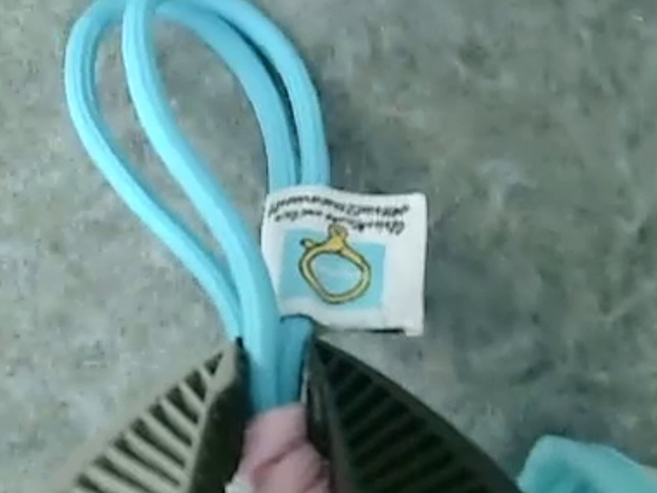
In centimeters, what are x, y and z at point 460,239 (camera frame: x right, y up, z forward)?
(2.7, 0.1, 16.1)

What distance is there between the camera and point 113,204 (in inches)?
6.59

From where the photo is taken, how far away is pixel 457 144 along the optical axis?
160 millimetres

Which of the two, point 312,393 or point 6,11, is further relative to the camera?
point 6,11

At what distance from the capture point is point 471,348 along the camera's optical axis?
0.531 feet

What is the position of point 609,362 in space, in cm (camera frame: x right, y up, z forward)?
(5.8, -2.4, 15.9)

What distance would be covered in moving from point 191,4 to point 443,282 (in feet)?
0.244

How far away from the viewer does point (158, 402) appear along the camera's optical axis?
11.1 cm

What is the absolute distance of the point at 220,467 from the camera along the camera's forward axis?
4.22 inches

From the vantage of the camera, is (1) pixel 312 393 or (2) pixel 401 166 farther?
(2) pixel 401 166

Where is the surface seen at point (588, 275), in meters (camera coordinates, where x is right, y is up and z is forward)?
(0.053, -0.006, 0.159)

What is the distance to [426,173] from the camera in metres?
0.161

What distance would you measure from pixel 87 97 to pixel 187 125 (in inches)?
0.90

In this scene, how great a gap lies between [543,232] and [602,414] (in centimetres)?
3.9

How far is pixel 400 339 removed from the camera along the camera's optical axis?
163 mm

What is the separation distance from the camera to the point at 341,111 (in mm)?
162

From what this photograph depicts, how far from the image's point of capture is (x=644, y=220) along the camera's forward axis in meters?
0.158

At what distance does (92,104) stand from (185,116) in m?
0.022

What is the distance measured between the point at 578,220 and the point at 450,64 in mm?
41
